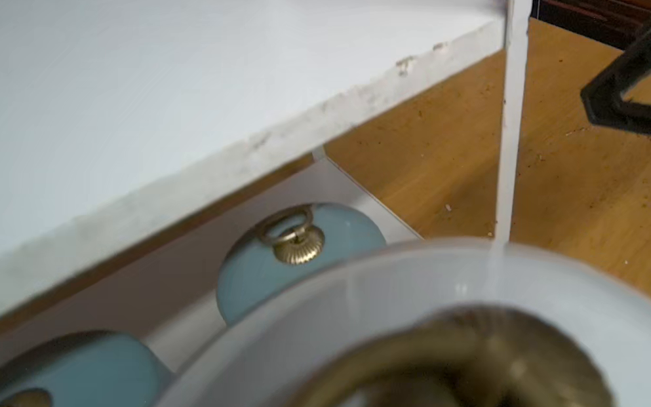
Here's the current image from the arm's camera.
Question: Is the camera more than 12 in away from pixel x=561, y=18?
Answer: Yep

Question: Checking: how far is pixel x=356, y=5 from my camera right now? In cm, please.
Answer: 15.9 cm

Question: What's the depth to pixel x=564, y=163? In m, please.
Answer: 0.372 m

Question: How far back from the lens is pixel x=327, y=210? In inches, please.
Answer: 8.5 in

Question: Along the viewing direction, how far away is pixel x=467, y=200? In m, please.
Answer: 0.366 m

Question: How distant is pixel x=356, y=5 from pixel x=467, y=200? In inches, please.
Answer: 9.6 in

